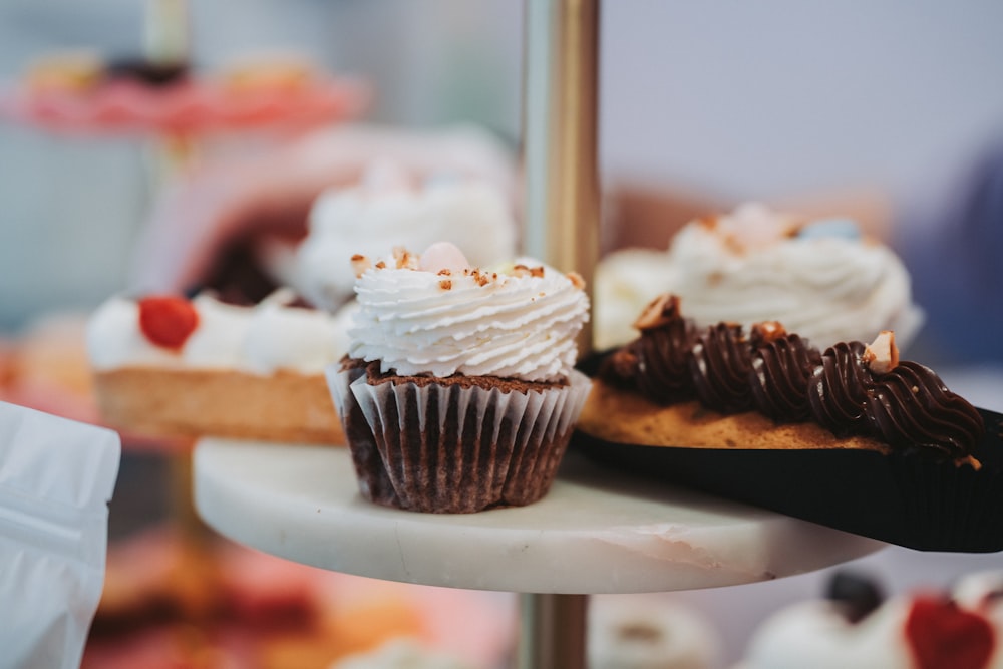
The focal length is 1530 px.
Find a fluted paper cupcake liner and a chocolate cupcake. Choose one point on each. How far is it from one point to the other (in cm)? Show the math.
Fluted paper cupcake liner: at (460, 442), depth ≈ 42.7 cm
Chocolate cupcake: at (460, 380), depth ≈ 42.0 cm
Difference across the image ≈ 1.8 cm
Depth difference = 42.7 - 42.0 = 0.7 cm
Straight-line distance = √(difference across the image² + depth difference²) = √(1.8² + 0.7²) = 1.9 cm
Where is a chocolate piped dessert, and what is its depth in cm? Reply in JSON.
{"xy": [794, 382], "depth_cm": 42.8}
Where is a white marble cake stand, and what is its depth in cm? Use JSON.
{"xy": [505, 540], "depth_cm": 40.2}
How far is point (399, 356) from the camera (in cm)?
42.2
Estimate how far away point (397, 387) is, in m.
0.419
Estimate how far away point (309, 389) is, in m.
0.524
